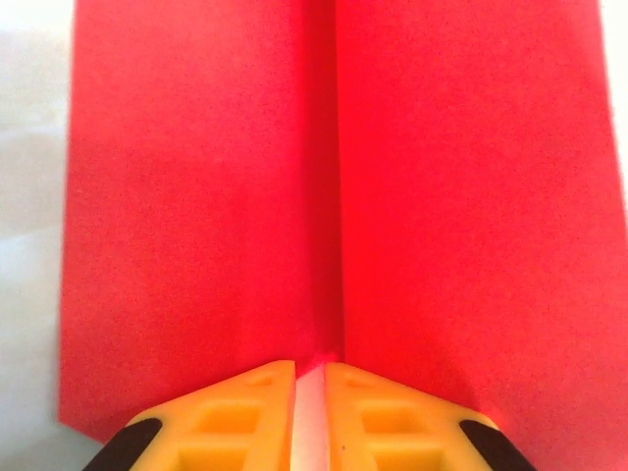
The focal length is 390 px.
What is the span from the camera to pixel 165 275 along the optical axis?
71 mm

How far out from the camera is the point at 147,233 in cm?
6.9

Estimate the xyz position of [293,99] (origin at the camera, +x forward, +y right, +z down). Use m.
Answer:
(0.082, -0.003, -0.030)

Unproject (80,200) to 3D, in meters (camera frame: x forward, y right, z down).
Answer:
(0.063, -0.037, -0.006)

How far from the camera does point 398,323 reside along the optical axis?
0.260ft

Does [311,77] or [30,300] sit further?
[311,77]

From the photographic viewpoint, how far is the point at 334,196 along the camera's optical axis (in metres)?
0.09

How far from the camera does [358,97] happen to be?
0.08 meters

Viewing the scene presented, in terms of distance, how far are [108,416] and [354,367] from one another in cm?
4.9

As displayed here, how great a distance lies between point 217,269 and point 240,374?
24 mm

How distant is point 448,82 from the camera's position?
6.8 centimetres

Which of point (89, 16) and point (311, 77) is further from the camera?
point (311, 77)

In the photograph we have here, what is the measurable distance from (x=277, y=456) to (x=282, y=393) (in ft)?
0.06

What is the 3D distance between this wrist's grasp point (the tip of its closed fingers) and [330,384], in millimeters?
17

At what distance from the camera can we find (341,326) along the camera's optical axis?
0.302 feet

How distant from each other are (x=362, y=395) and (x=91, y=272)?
5.3cm

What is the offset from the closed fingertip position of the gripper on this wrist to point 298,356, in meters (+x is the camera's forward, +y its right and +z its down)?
(-0.008, -0.003, -0.008)

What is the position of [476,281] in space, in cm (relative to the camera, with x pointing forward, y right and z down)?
(6.7, 2.9, 0.7)

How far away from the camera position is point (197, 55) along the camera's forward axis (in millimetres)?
71

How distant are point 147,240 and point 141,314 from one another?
1.3 centimetres

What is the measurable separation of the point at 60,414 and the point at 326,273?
2.20 inches

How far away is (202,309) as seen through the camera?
74 millimetres

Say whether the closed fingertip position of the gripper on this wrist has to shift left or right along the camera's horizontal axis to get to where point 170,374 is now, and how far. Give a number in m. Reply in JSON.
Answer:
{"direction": "left", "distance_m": 0.026}
